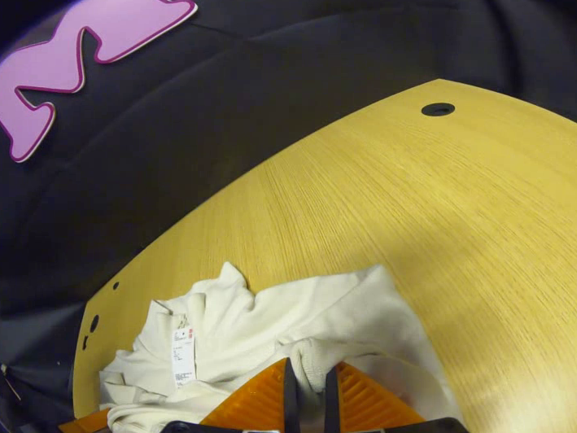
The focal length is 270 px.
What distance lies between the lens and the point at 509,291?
0.399ft

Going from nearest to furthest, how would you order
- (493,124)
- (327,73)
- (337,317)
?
1. (337,317)
2. (493,124)
3. (327,73)

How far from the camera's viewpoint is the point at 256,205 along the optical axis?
0.380m

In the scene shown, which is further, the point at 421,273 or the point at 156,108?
the point at 156,108

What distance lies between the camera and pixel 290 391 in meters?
0.092

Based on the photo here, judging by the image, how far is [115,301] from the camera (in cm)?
44.2

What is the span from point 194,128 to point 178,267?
25.1cm

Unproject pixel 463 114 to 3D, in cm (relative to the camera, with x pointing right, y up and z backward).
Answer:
(25.3, 18.5, -29.7)

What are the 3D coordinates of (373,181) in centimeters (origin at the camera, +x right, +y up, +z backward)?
(9.6, 4.8, -28.4)

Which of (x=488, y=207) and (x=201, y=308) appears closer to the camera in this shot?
(x=488, y=207)

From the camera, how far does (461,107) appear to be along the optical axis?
313mm

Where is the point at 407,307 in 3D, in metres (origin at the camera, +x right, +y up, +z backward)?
(0.083, -0.070, -0.158)

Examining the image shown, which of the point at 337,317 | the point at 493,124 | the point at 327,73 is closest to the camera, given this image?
the point at 337,317

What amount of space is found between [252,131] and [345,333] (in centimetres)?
38.2

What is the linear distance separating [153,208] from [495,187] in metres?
0.526

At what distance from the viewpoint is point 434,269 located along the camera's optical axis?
0.170 m

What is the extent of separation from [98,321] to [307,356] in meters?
0.579

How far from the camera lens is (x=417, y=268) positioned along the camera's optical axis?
180mm

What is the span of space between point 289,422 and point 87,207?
506 mm

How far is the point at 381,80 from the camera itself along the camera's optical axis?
1.371 feet

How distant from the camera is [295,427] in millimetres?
64

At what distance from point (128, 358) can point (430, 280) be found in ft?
1.292

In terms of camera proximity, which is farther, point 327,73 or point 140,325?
point 327,73
